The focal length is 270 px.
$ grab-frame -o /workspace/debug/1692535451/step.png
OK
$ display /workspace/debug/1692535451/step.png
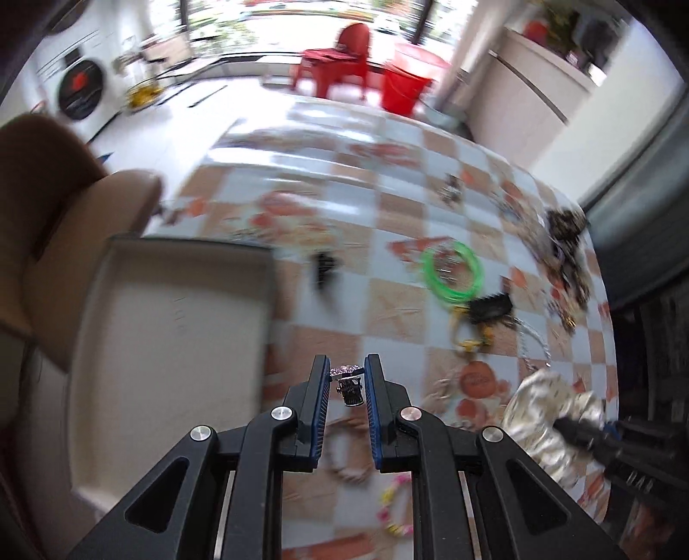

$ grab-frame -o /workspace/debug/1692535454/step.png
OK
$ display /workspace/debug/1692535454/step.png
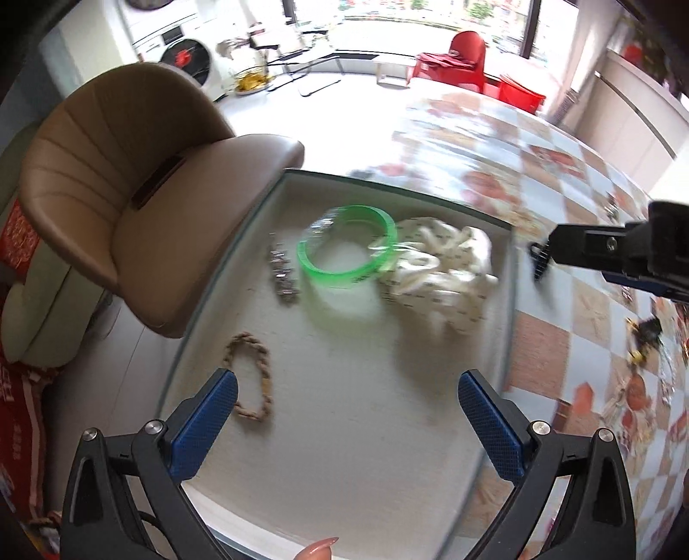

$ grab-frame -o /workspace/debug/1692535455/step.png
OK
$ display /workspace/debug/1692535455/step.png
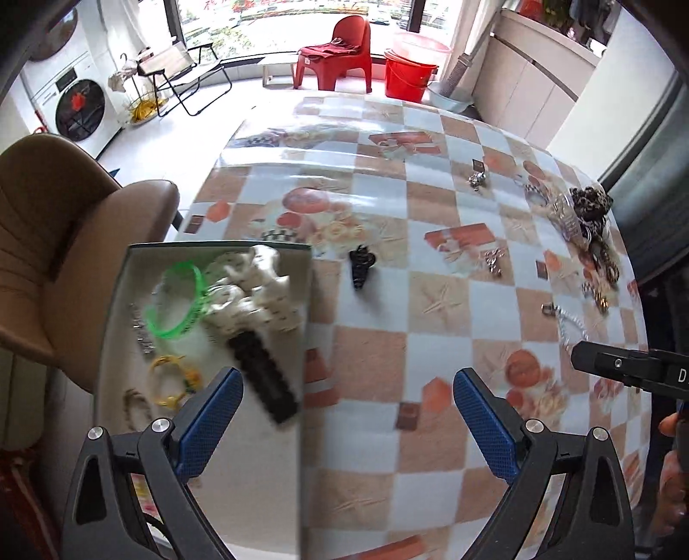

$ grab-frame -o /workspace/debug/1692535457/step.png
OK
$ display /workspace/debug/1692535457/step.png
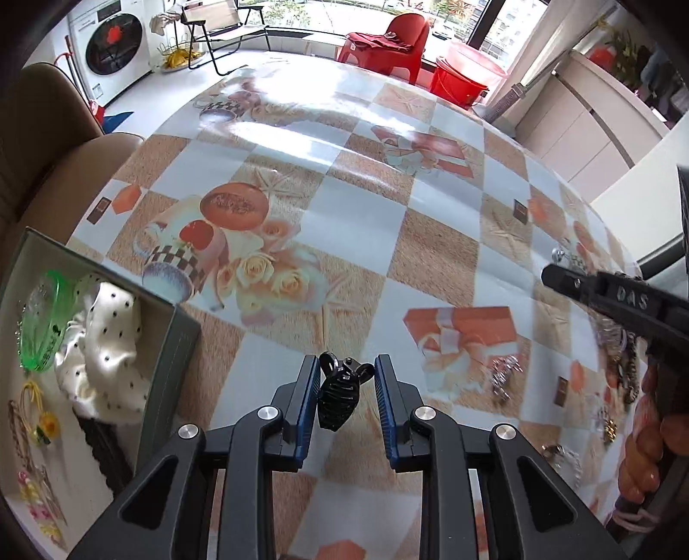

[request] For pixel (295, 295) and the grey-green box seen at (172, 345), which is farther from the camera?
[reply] pixel (295, 295)
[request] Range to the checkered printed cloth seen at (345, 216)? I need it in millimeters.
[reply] 178 millimetres
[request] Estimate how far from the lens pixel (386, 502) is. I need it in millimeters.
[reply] 120 millimetres
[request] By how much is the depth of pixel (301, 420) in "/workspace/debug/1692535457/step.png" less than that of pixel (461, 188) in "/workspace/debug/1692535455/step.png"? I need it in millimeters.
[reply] 233 millimetres
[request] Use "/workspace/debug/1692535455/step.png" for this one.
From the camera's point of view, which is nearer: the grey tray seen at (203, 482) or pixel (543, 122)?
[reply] the grey tray seen at (203, 482)
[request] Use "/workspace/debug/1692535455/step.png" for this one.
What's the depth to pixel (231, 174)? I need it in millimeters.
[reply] 296 millimetres
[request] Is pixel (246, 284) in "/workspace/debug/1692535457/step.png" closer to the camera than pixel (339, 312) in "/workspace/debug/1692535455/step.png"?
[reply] yes
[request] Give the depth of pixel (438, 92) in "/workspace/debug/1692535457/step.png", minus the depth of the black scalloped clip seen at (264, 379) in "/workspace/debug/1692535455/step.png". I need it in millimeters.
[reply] 902 millimetres
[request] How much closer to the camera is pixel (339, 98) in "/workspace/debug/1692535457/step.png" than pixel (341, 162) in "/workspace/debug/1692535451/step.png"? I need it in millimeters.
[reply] 115 millimetres
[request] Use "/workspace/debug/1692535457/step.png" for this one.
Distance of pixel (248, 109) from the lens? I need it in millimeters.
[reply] 201 millimetres
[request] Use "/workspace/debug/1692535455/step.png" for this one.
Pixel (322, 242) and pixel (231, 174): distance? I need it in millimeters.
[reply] 166 millimetres
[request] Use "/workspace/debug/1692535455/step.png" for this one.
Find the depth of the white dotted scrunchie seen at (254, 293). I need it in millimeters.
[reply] 198 millimetres
